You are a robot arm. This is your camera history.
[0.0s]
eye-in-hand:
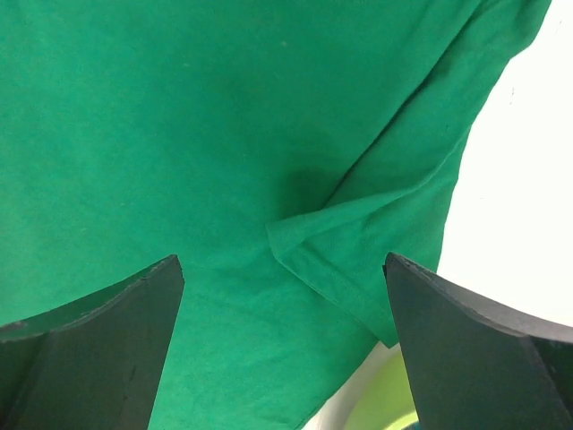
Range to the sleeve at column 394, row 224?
approximately 24.8 cm
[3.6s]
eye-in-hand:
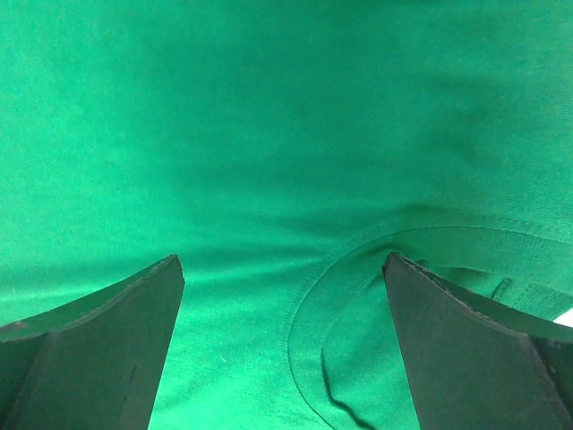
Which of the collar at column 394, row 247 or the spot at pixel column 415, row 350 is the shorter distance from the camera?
the spot at pixel column 415, row 350
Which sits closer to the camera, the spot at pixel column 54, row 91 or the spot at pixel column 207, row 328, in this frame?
the spot at pixel column 54, row 91
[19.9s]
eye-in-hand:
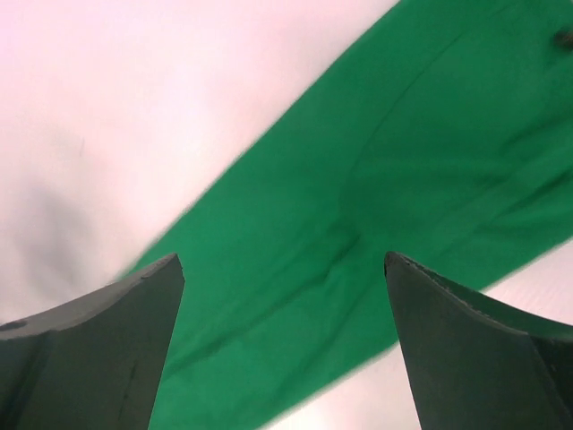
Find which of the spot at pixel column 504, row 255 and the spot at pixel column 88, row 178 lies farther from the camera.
the spot at pixel column 88, row 178
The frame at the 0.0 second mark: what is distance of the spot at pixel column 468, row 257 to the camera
approximately 26.3 cm
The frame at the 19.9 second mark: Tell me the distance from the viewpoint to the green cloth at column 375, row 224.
approximately 30.5 cm
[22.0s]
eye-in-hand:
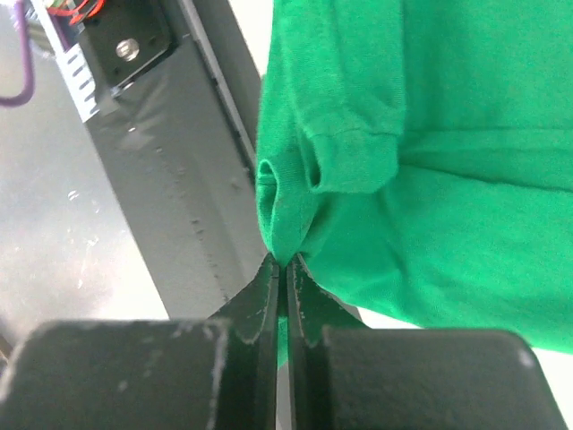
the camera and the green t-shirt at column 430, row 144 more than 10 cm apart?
yes
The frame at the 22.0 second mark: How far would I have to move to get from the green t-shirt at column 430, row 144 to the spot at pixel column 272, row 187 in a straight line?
approximately 10.9 cm
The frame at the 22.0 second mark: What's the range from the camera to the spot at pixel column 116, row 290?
approximately 32.1 cm
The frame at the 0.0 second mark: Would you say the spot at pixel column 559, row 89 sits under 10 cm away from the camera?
no
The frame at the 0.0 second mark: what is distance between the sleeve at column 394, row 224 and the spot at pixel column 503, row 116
approximately 9.8 cm
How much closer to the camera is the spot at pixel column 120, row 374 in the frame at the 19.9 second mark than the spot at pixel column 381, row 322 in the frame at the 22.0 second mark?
14.0 cm
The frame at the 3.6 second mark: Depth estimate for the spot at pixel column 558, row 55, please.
approximately 10.5 cm
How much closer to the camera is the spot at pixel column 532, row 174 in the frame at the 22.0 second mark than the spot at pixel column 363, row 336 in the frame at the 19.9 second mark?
13.4 cm
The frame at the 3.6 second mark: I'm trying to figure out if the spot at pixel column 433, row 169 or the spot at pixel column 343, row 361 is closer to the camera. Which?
the spot at pixel column 433, row 169
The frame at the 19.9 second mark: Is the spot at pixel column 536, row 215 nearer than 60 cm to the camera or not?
yes
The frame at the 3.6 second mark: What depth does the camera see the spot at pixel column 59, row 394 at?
approximately 6.8 cm
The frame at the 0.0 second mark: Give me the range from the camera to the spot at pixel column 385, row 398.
approximately 24.6 cm
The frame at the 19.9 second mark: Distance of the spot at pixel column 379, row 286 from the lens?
approximately 30.9 cm
